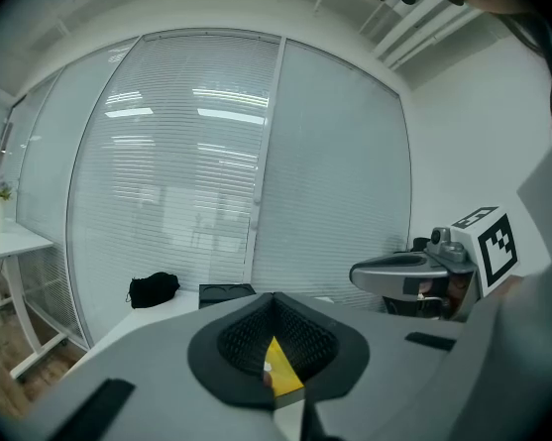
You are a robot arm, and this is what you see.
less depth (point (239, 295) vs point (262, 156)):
Point (239, 295).
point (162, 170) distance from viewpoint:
53.6 centimeters.
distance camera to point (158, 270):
53.6 centimeters.
